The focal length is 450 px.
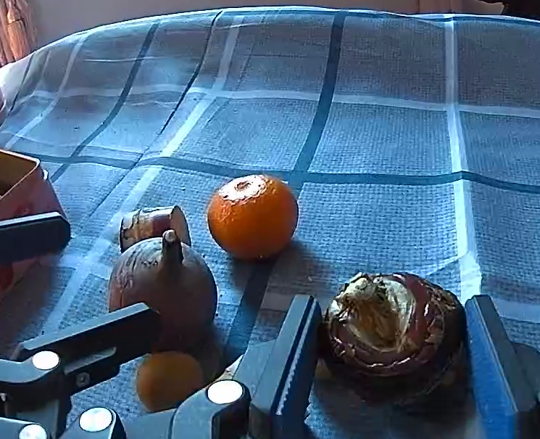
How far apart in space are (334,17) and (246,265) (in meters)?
0.272

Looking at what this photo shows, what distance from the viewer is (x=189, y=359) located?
6.91 inches

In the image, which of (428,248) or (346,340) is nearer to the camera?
(346,340)

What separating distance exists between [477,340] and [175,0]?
1448 mm

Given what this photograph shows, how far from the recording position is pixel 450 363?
10.7 cm

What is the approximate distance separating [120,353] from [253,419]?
0.251ft

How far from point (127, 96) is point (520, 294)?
0.385 m

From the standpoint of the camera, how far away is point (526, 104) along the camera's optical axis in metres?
0.315

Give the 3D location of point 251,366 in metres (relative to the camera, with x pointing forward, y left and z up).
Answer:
(0.092, 0.005, -0.031)

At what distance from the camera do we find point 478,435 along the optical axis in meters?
0.138

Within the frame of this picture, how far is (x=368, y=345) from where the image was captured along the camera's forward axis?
4.27 inches

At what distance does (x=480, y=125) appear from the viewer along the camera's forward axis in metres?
0.307

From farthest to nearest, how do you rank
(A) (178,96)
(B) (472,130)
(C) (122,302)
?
(A) (178,96) → (B) (472,130) → (C) (122,302)

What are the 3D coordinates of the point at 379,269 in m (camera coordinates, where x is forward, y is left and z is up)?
(0.218, -0.054, -0.025)

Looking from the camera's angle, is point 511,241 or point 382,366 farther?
point 511,241

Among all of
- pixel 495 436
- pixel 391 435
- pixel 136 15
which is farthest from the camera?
pixel 136 15

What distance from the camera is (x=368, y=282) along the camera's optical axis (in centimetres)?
11.6

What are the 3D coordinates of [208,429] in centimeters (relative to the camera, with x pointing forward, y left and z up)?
(7.2, 1.3, -3.6)

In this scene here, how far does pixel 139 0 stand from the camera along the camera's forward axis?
121.6 centimetres

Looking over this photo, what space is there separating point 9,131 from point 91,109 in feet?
0.367

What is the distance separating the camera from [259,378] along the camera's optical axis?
87mm

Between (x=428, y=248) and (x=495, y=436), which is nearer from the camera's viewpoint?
(x=495, y=436)

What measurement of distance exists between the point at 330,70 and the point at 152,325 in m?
0.294
